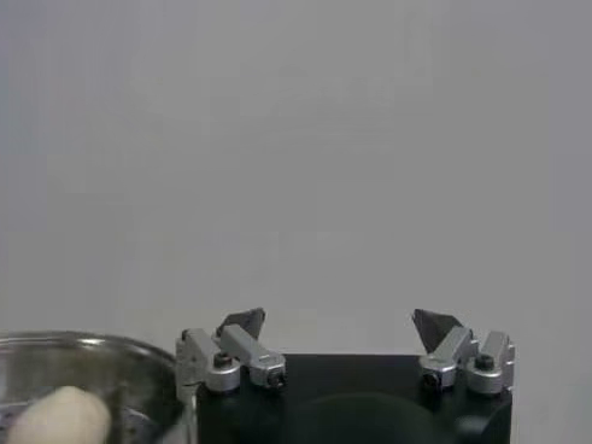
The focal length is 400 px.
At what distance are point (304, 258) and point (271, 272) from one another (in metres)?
0.051

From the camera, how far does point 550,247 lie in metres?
0.390

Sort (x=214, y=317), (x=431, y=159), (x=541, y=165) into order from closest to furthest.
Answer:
(x=541, y=165)
(x=431, y=159)
(x=214, y=317)

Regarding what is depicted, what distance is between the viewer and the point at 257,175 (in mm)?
539

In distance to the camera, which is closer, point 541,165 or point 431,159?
point 541,165

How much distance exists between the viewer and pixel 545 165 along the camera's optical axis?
1.287 ft

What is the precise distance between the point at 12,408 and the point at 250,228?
0.317 m

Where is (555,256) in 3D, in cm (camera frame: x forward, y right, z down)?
(38.8, 26.8, 3.5)

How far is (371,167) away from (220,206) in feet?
0.715

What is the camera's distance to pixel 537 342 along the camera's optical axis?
39.5 cm

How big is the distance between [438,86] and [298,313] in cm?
32.6

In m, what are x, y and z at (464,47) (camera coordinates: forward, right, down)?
(0.435, 0.192, -0.198)

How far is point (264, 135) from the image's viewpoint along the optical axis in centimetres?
53.3

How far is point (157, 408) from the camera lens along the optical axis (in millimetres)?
399

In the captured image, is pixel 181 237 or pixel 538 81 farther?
pixel 181 237

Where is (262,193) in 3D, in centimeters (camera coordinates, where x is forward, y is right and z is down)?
(53.8, -4.5, -3.8)

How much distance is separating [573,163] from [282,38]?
1.223 feet

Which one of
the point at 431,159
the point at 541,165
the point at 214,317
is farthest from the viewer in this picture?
the point at 214,317

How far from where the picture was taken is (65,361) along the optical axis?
433mm

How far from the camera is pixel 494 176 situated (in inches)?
16.25

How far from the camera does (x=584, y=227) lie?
377mm

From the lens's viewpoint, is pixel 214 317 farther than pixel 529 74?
Yes

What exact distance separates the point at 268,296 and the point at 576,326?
35.6 cm
